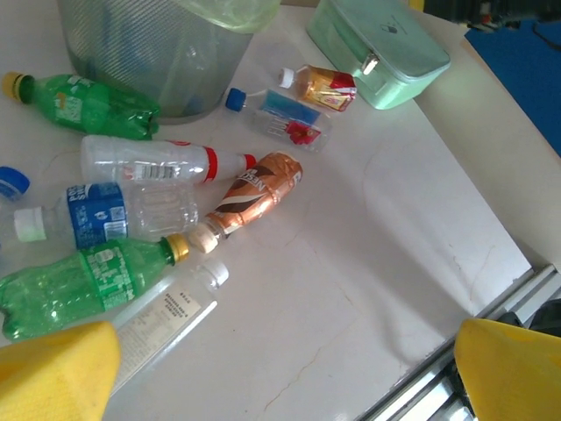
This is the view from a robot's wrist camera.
For the fingertips to be even with the green yellow-capped bottle at column 88, row 281, the arm must advance 16.3cm.
The side-to-side move that centers the gripper on the green yellow-capped bottle at column 88, row 281 is 16.5cm left.
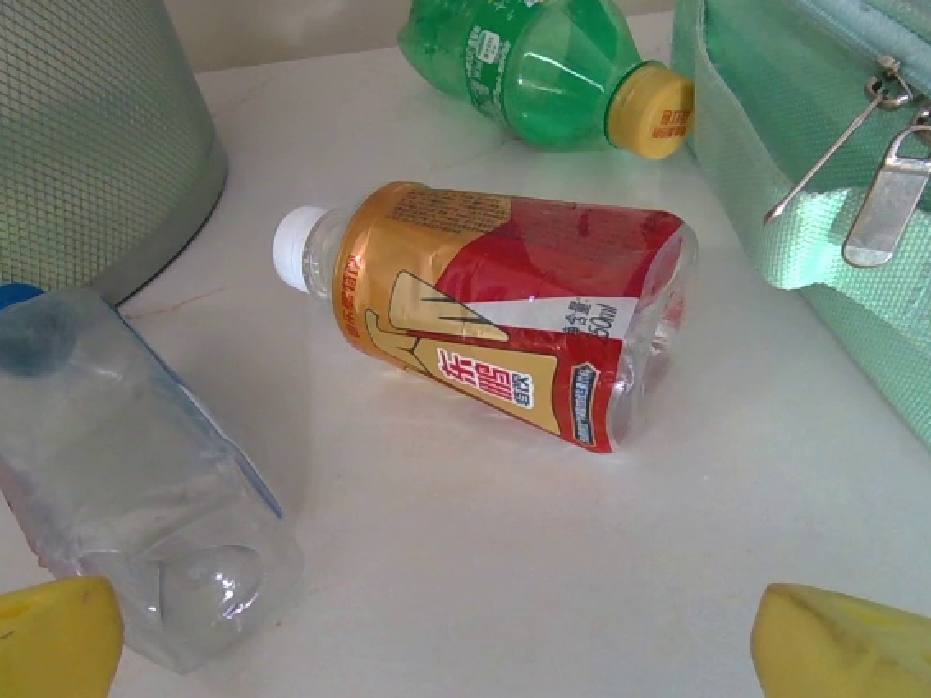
For the fingertips to be even with the mint-green zipped box at column 826, row 169, the arm must advance 9.9cm.
The side-to-side move that centers the gripper on the mint-green zipped box at column 826, row 169 is 9.7cm right.
